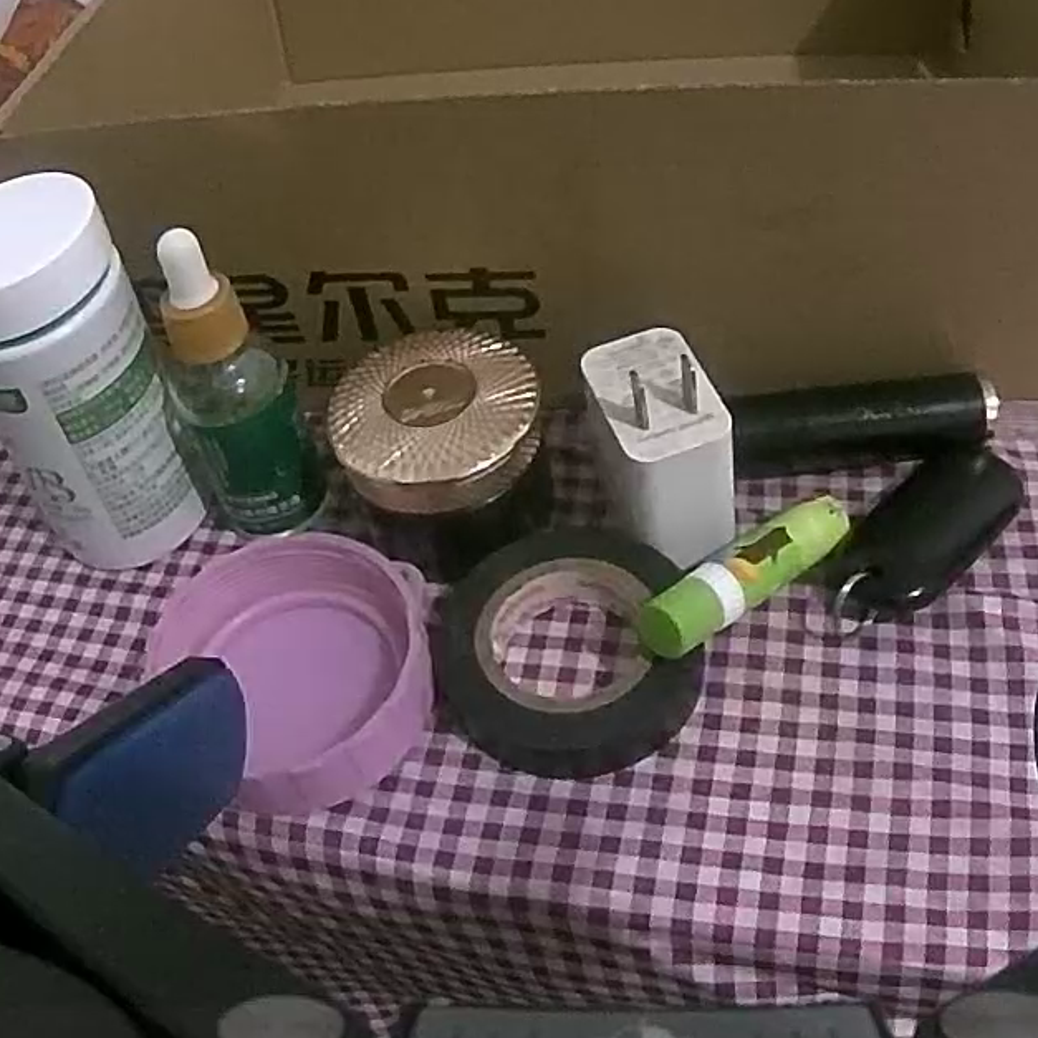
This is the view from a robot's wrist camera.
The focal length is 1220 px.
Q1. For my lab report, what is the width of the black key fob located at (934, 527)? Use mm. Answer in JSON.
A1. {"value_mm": 25}

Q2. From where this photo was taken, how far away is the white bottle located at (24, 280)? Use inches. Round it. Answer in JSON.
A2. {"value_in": 9}

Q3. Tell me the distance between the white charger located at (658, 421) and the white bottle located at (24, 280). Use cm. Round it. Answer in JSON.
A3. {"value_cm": 14}

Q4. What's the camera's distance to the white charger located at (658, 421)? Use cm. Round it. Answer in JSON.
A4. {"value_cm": 26}

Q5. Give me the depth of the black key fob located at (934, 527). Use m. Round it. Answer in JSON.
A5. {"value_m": 0.26}

